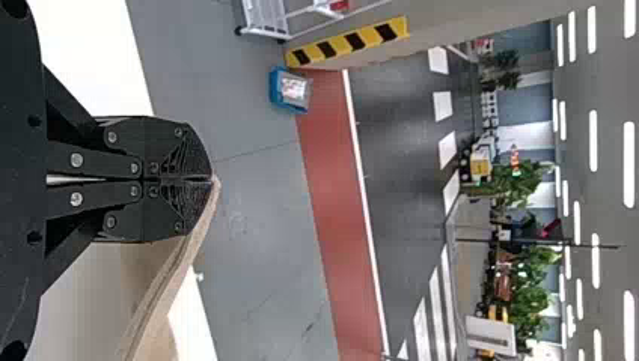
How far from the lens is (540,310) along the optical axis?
8689mm

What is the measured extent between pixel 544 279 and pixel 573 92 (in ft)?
21.561

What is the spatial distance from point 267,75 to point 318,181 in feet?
2.749

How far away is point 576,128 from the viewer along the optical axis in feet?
27.696

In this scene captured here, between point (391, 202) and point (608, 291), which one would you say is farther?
point (608, 291)

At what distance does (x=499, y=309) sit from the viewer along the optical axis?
27.083 ft

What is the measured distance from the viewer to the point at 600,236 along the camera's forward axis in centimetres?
654.3

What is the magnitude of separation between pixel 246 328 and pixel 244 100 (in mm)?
1227

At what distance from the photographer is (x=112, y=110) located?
1.430 ft

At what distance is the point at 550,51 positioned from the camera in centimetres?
1182.1

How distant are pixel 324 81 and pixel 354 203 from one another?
1081 mm

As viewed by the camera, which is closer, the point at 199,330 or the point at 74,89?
the point at 74,89

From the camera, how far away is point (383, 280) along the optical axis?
3386 millimetres

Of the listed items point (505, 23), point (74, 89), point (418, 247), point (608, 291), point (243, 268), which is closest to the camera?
point (74, 89)

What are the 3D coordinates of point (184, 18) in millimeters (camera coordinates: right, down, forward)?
(-623, -743, 1496)

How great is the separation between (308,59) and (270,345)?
1.750 m

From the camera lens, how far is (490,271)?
10734 millimetres

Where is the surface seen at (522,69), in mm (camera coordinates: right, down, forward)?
(7770, -4203, 12408)

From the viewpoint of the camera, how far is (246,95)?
5.950 ft

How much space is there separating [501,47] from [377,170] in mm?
12152

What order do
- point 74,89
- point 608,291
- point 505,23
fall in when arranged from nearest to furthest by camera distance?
point 74,89 → point 505,23 → point 608,291

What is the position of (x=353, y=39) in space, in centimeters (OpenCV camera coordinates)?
(19.6, -81.1, 189.0)
